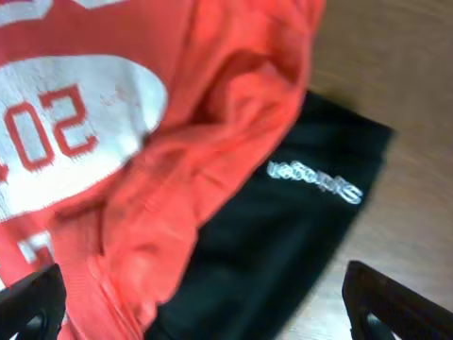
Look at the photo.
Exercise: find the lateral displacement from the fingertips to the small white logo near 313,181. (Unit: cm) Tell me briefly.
Best guess: 5.9 centimeters to the right.
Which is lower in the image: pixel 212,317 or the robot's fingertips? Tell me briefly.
In the image, pixel 212,317 appears lower than the robot's fingertips.
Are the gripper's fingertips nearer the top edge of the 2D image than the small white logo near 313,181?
No.
